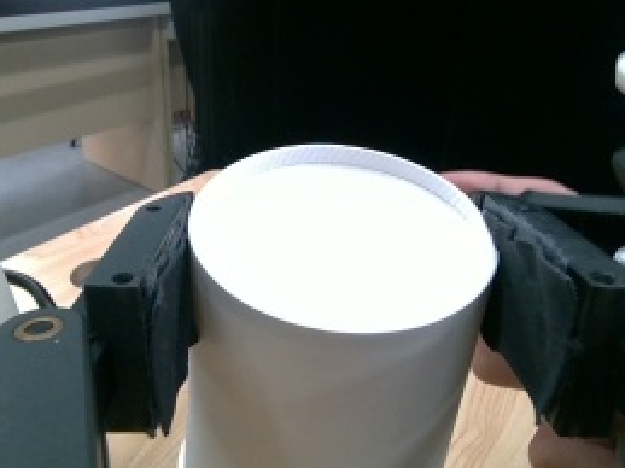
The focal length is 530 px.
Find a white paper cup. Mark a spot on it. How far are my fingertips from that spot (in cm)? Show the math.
Where the fingertips would meet: at (328, 233), depth ≈ 11.2 cm
White paper cup: at (343, 252), depth ≈ 9.4 cm
Ahead = object depth - fingertip depth = 9.4 - 11.2 = -1.8 cm
Right of the fingertips ≈ 0.1 cm
Down from the fingertips ≈ 0.3 cm
Straight-line distance = √(ahead² + right² + down²) = √((-1.8)² + 0.1² + 0.3²) = 1.8 cm
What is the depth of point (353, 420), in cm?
8.7
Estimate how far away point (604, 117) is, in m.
0.876
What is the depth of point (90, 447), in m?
0.051
